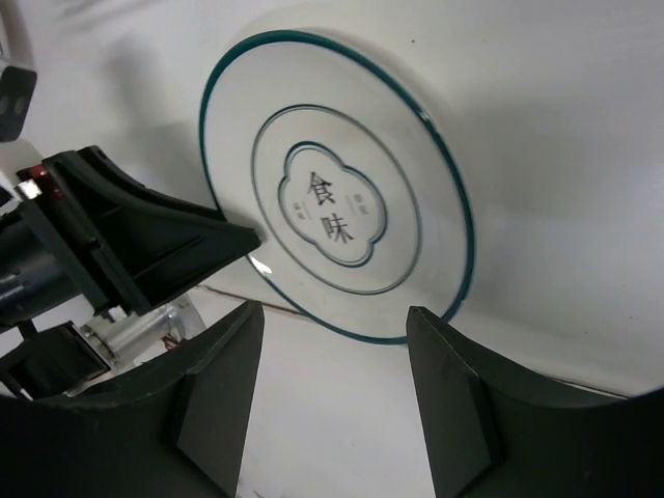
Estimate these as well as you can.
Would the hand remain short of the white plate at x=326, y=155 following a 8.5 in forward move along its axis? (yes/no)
no
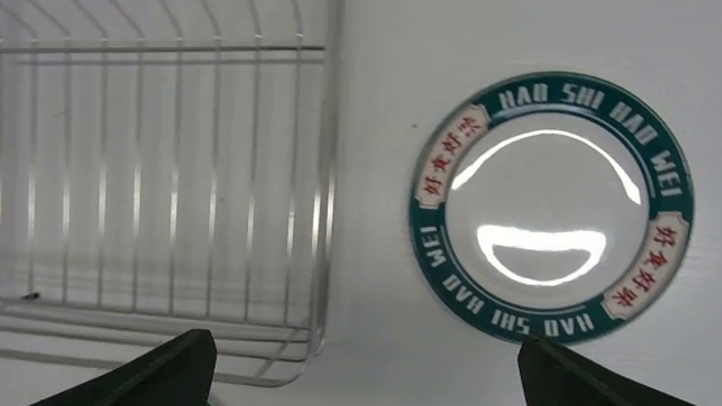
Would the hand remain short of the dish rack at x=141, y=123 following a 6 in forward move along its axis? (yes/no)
yes
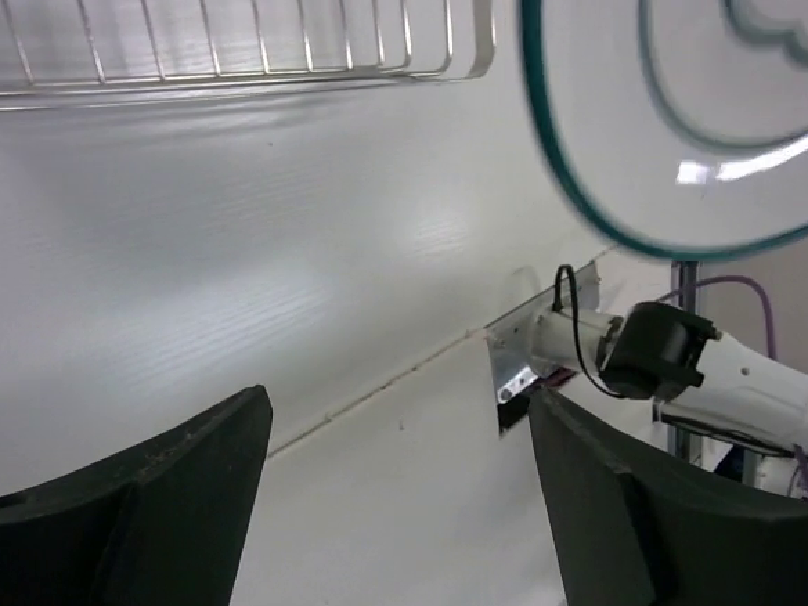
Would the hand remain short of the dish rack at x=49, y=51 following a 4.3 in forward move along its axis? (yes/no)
yes
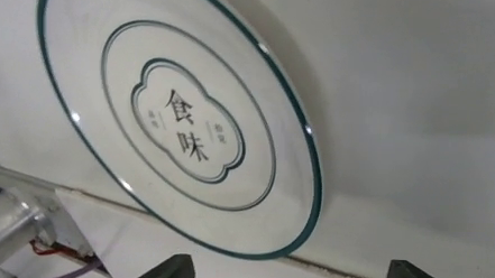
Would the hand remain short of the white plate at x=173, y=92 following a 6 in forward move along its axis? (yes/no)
no
